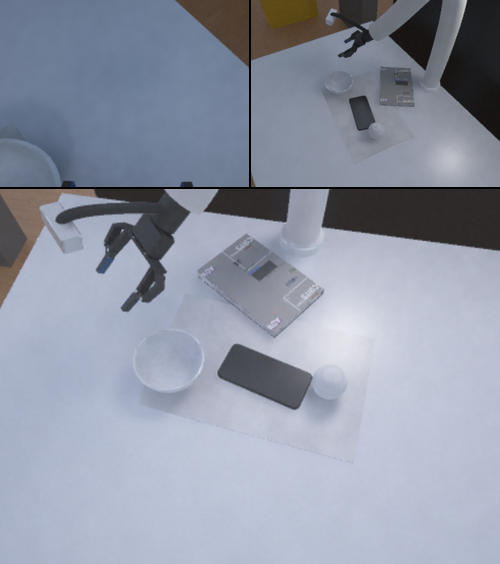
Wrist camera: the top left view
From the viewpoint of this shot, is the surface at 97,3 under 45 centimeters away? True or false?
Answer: true
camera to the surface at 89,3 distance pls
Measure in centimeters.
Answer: 28.8 centimeters
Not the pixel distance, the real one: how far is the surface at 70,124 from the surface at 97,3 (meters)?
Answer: 0.188 meters
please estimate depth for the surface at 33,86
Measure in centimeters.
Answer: 24.8 centimeters
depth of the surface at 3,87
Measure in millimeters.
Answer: 247 millimeters
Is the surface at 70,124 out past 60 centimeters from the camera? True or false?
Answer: false
